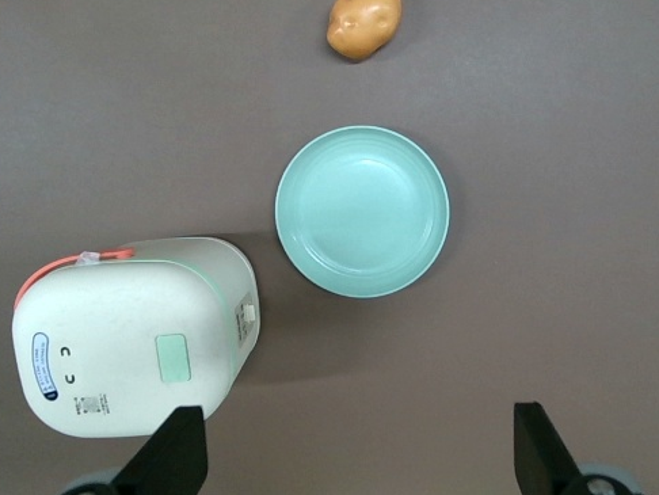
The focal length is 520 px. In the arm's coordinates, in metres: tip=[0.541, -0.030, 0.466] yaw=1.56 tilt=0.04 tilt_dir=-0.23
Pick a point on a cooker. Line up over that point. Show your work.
Cooker: at (136, 332)
Spot straight below the gripper: (394, 200)
Error right in the image ≈ -0.224 m
Error up in the image ≈ -0.089 m
Image right, in the arm's axes = (cos(yaw), sin(yaw)) = (cos(1.56), sin(1.56)) = (0.011, 1.000)
Image up, in the arm's axes = (-sin(yaw), cos(yaw)) = (-1.000, 0.011)
Move = error right × image right + error up × image up = -0.224 × (0.011, 1.000) + (-0.089) × (-1.000, 0.011) = (0.087, -0.225) m
Goal = tip + move = (0.541, -0.030) + (0.087, -0.225) = (0.628, -0.255) m
Length of the move = √(0.087² + (-0.225)²) = 0.241 m
Lined up to begin with (within 0.02 m)? 0.241 ≥ 0.02, so no
